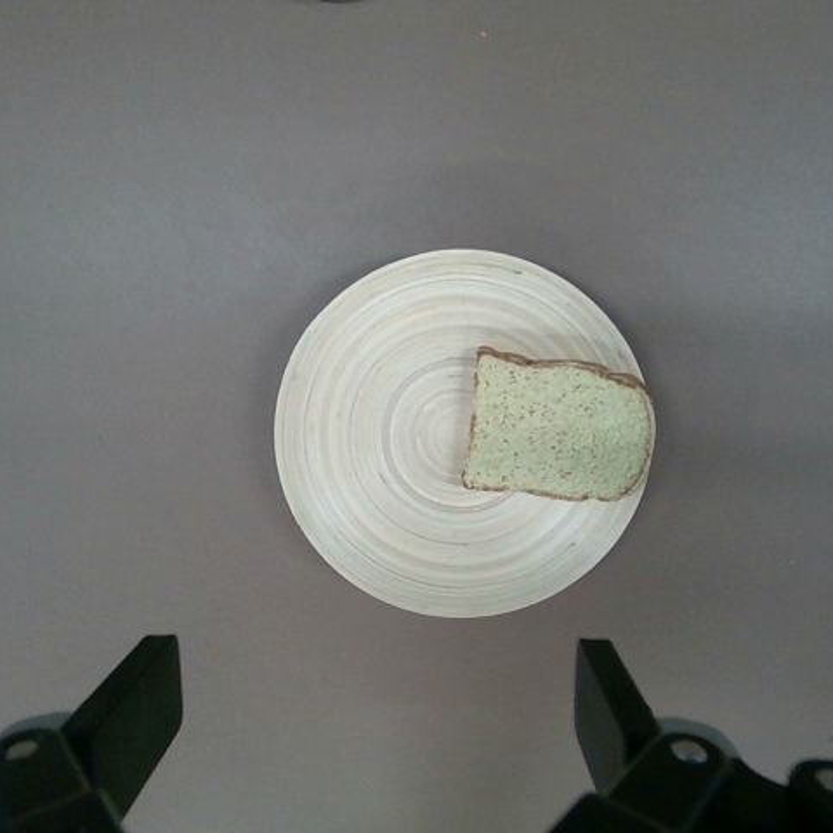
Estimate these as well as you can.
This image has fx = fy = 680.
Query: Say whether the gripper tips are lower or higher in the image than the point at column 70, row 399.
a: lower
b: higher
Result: a
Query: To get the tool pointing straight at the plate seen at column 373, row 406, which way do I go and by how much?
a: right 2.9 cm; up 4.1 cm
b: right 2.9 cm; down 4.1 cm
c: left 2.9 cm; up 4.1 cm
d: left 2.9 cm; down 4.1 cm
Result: c
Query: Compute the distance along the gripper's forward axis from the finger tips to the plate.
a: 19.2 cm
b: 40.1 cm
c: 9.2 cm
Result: b
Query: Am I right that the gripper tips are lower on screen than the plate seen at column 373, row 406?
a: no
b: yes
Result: b
